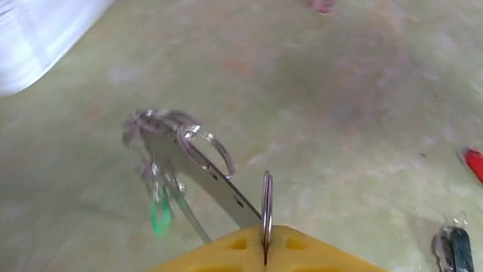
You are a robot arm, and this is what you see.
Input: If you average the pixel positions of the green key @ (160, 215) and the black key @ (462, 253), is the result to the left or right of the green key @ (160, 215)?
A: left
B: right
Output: B
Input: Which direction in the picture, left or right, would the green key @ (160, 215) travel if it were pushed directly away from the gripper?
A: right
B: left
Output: B
